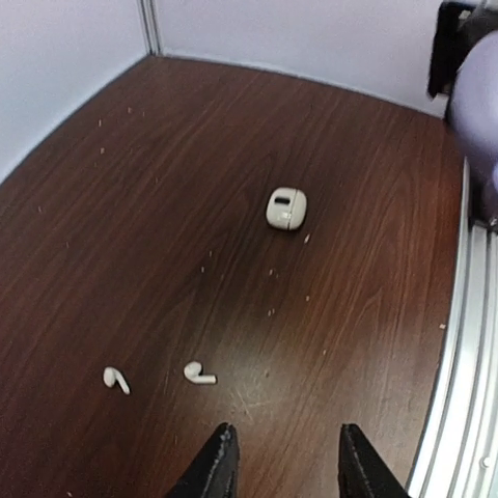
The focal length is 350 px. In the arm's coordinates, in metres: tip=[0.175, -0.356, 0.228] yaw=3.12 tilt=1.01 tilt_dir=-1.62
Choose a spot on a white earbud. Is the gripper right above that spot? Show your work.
White earbud: pixel (194, 368)
Spot straight below the gripper: (277, 455)
Gap right in the picture ≈ -0.080 m
Gap up in the picture ≈ 0.078 m
Picture right, in the arm's axes = (cos(yaw), sin(yaw)) = (cos(3.12), sin(3.12)) = (-1.000, 0.022)
Picture up, in the arm's axes = (-sin(yaw), cos(yaw)) = (-0.022, -1.000)
Move = gap right × picture right + gap up × picture up = -0.080 × (-1.000, 0.022) + 0.078 × (-0.022, -1.000) = (0.078, -0.080) m
Target = tip + move = (0.175, -0.356) + (0.078, -0.080) = (0.253, -0.436) m
Length of the move = √(0.078² + (-0.080)²) = 0.112 m
Lined up (within 0.02 m)? 0.112 ≥ 0.02, so no
